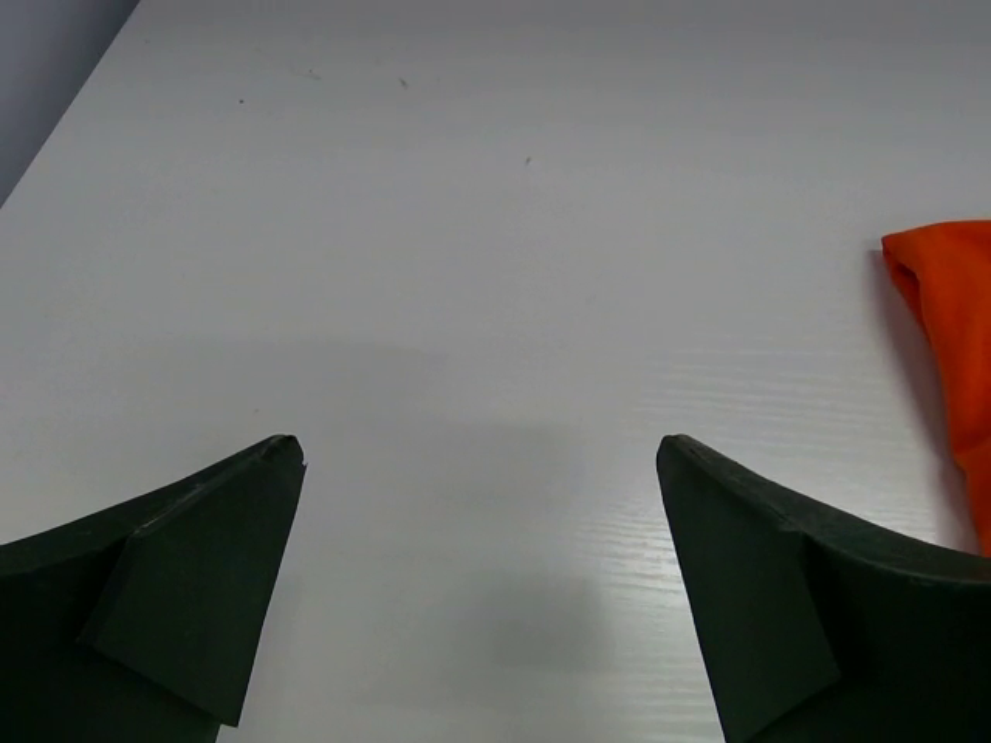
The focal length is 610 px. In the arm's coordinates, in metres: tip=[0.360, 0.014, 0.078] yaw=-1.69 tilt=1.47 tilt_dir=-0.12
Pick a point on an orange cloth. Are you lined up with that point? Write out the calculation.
Orange cloth: at (937, 262)
Where the gripper would land if it went straight down: (488, 533)
Offset right in the picture ≈ 0.183 m
Offset up in the picture ≈ 0.104 m
Picture right, in the arm's axes = (cos(yaw), sin(yaw)) = (cos(-1.69), sin(-1.69)) = (-0.119, -0.993)
Picture up, in the arm's axes = (-sin(yaw), cos(yaw)) = (0.993, -0.119)
Move = offset right · picture right + offset up · picture up = 0.183 · (-0.119, -0.993) + 0.104 · (0.993, -0.119) = (0.081, -0.194) m
Target = tip + move = (0.360, 0.014) + (0.081, -0.194) = (0.441, -0.180) m
Distance to move = √(0.081² + (-0.194)²) = 0.210 m
Lined up (within 0.02 m)? 0.210 ≥ 0.02, so no
